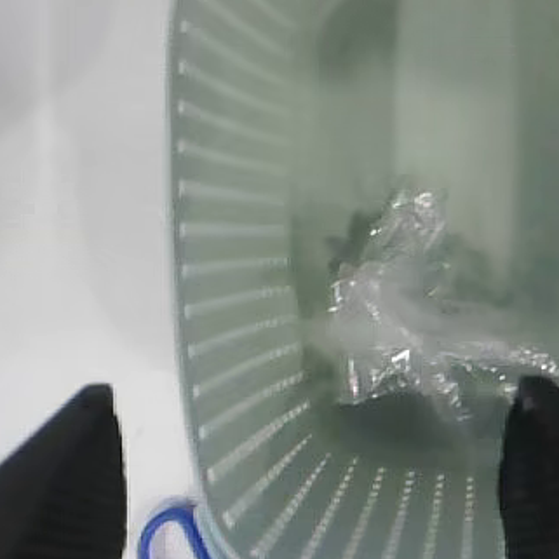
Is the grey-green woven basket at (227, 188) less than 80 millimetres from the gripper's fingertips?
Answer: no
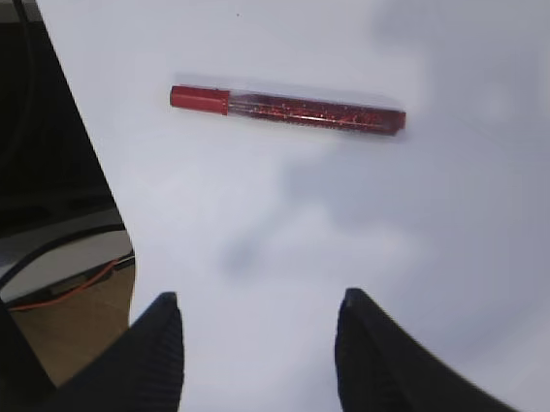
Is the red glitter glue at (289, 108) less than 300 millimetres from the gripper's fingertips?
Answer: yes
